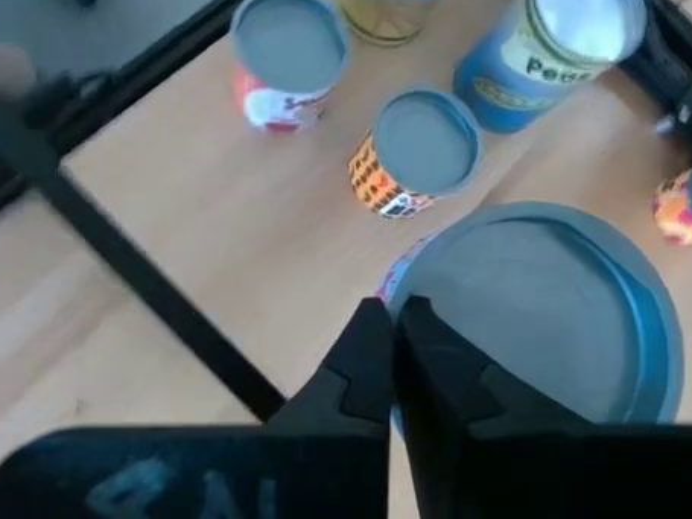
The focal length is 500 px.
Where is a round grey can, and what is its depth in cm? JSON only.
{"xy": [539, 315], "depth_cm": 11.5}
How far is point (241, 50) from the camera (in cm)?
26.5
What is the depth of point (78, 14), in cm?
109.2
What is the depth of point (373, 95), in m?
0.338
